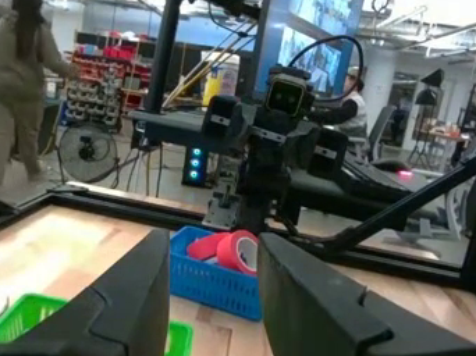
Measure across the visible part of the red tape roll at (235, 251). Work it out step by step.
Real span ≈ 4.5 cm
Edge pixels: (237, 231), (237, 270)
Span in the image = 270 - 231 = 39 px
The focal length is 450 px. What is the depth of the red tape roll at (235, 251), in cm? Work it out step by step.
Distance from the camera = focal length · real span / span in the image = 450 · 4.5 / 39 = 51.9 cm
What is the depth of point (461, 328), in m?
0.541
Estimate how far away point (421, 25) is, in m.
3.911
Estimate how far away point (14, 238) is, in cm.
59.0
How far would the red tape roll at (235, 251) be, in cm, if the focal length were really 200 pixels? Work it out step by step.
Distance from the camera = focal length · real span / span in the image = 200 · 4.5 / 39 = 23.1 cm
